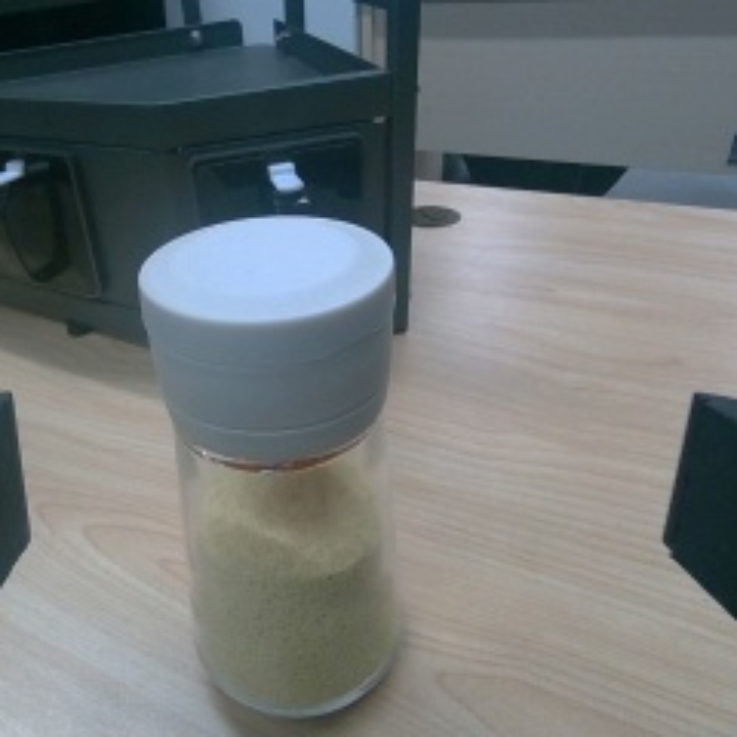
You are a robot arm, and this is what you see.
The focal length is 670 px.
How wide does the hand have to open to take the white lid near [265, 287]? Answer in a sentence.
The breadth of the white lid near [265, 287] is about 2.3 in.

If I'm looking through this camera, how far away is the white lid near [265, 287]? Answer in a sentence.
The white lid near [265, 287] is at a depth of 6.5 in.

